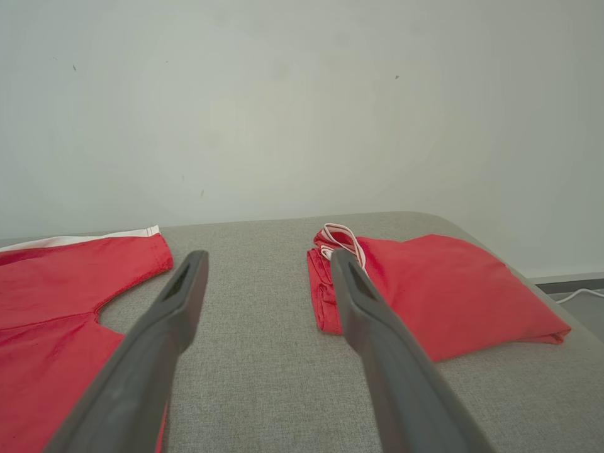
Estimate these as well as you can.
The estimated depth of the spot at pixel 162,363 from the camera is 0.070 m.
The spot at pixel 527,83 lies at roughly 0.592 m from the camera.
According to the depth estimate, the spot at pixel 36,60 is 0.461 m from the camera.
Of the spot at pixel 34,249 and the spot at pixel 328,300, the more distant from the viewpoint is the spot at pixel 34,249.
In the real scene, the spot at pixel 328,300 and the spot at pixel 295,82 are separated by 0.406 m, point to point.
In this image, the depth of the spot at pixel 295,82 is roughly 0.537 m.
